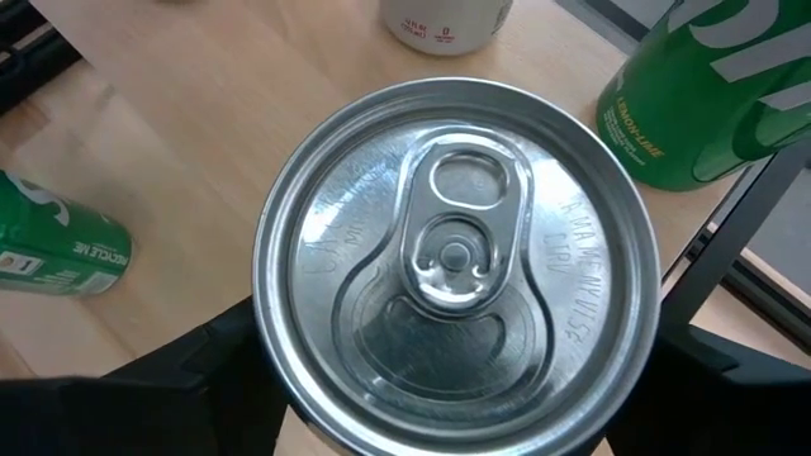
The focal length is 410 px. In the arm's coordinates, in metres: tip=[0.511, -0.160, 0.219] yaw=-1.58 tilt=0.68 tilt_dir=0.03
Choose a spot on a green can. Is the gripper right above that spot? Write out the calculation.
Green can: at (66, 246)
Going straight down, the gripper lands at: (442, 293)
Offset right in the image ≈ -0.220 m
Offset up in the image ≈ 0.049 m
Image right, in the arm's axes = (cos(yaw), sin(yaw)) = (cos(-1.58), sin(-1.58)) = (-0.009, -1.000)
Image up, in the arm's axes = (-sin(yaw), cos(yaw)) = (1.000, -0.009)
Move = offset right * image right + offset up * image up = -0.220 * (-0.009, -1.000) + 0.049 * (1.000, -0.009) = (0.051, 0.220) m
Goal = tip + move = (0.511, -0.160) + (0.051, 0.220) = (0.562, 0.060) m
Distance to move = sqrt(0.051^2 + 0.220^2) = 0.226 m
Lined up (within 0.02 m)? 0.226 >= 0.02, so no
